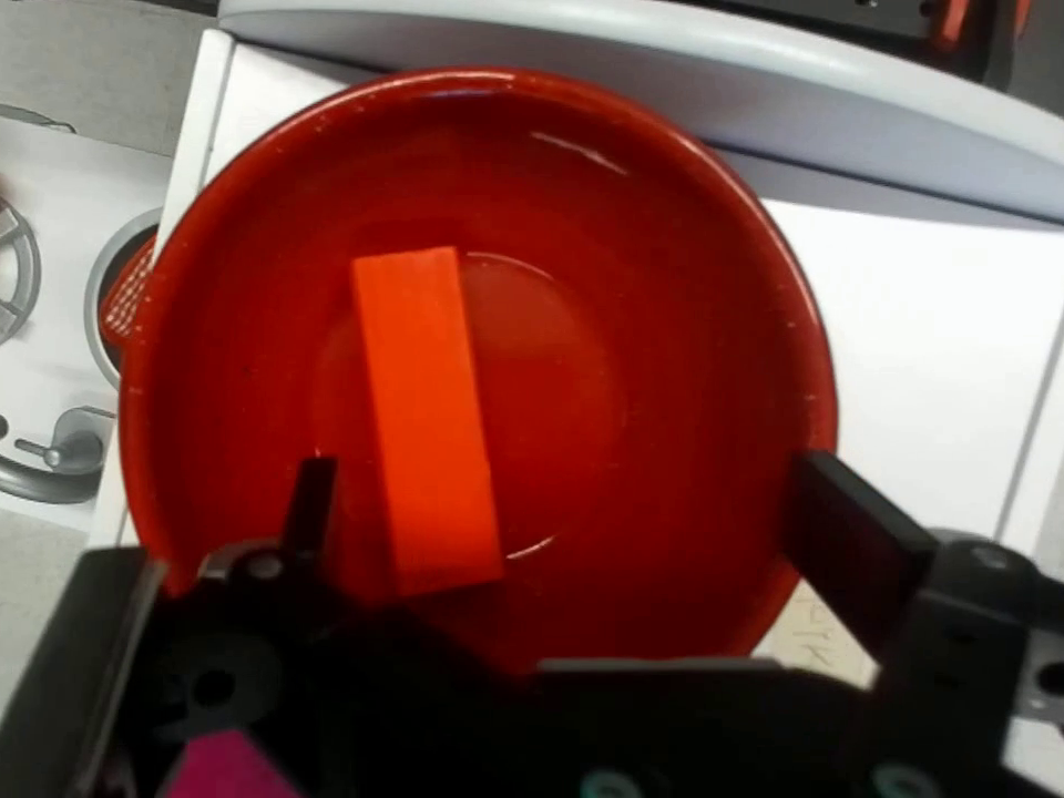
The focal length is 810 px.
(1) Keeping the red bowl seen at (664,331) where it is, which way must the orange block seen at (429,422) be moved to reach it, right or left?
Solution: right
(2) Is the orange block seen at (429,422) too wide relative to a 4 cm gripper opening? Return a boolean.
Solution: False
